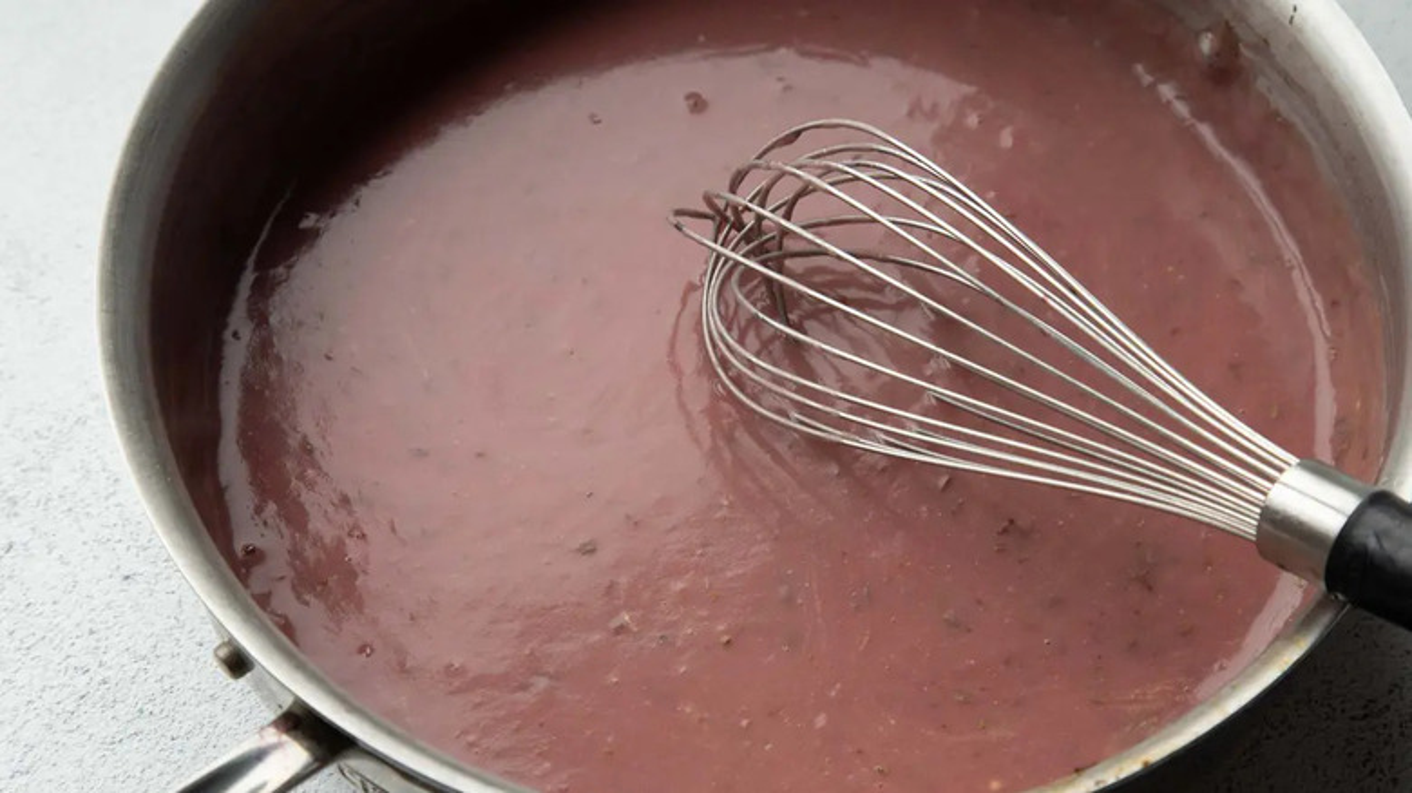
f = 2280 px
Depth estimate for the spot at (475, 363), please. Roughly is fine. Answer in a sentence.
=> The depth at the spot at (475, 363) is 56 centimetres.
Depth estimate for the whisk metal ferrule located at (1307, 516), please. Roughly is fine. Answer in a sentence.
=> The depth at the whisk metal ferrule located at (1307, 516) is 44 centimetres.
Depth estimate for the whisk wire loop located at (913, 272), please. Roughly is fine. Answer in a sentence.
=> The depth at the whisk wire loop located at (913, 272) is 56 centimetres.
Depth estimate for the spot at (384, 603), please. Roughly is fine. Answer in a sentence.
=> The depth at the spot at (384, 603) is 53 centimetres.
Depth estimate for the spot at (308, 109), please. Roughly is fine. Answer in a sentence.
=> The depth at the spot at (308, 109) is 60 centimetres.
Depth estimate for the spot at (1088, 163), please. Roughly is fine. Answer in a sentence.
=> The depth at the spot at (1088, 163) is 58 centimetres.
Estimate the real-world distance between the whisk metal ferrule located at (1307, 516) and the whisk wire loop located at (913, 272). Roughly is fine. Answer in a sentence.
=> The whisk metal ferrule located at (1307, 516) and the whisk wire loop located at (913, 272) are 15 centimetres apart.
